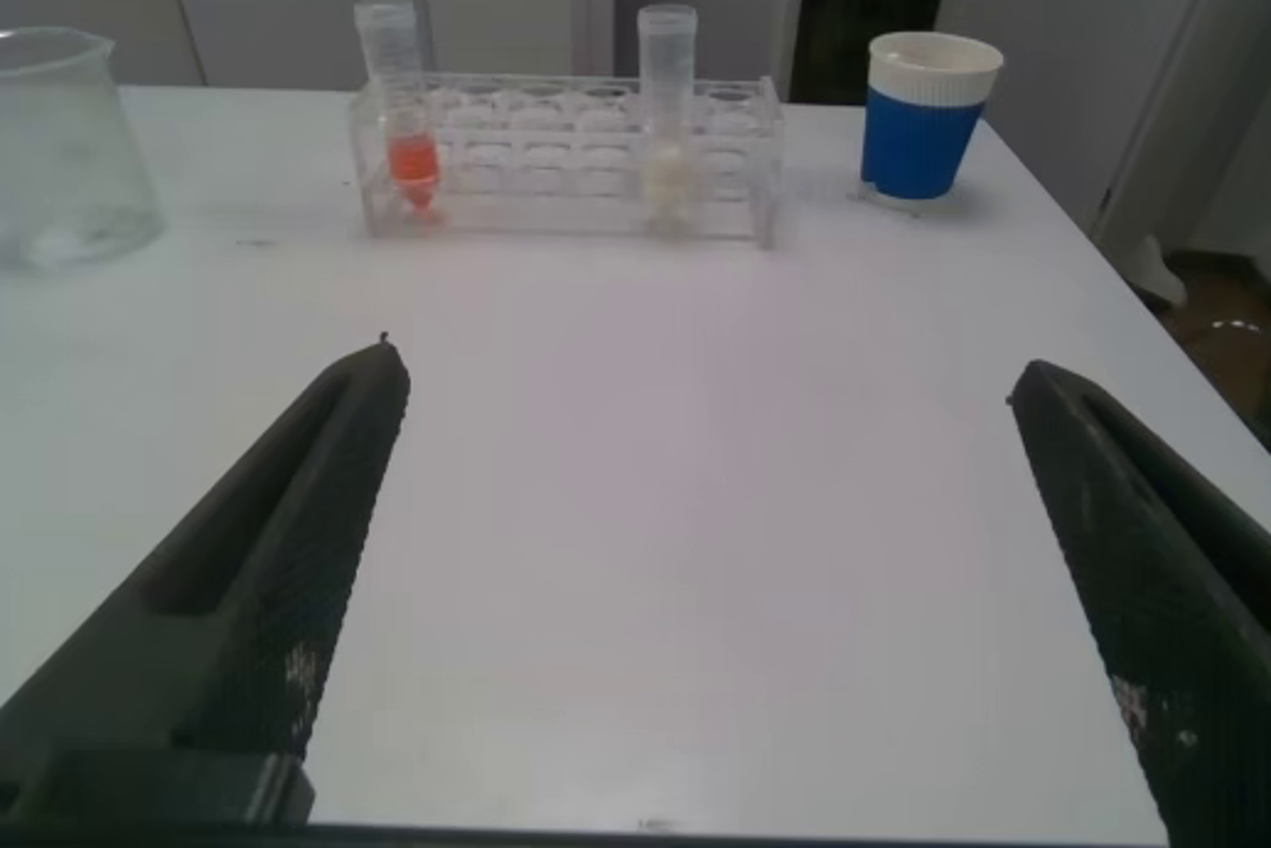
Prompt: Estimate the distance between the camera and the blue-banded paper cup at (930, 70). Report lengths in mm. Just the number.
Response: 444

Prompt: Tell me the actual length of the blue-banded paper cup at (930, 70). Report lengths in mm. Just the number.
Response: 102

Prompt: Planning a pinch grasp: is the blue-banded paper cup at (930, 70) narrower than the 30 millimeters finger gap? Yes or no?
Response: No.

